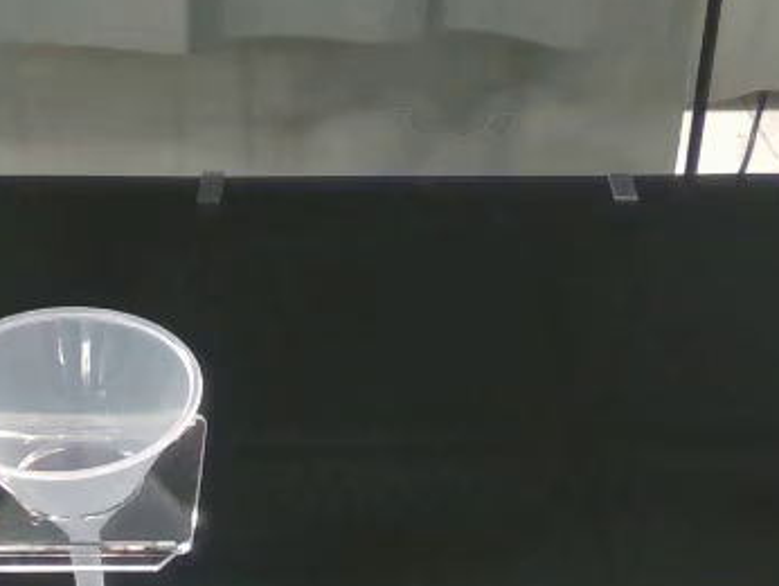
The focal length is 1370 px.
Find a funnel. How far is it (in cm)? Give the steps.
Pixel: (64, 402)
Edges: (12, 495), (187, 352)
Size in pixels = √((187 − 12)² + (495 − 352)²) = 226 px
True size ≈ 7.6 cm
Distance from the camera = focal length × true size / size in pixels = 1370 × 7.6 / 226 = 46.1 cm
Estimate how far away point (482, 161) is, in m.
1.286
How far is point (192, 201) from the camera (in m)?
0.998
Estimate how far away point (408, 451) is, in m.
0.787
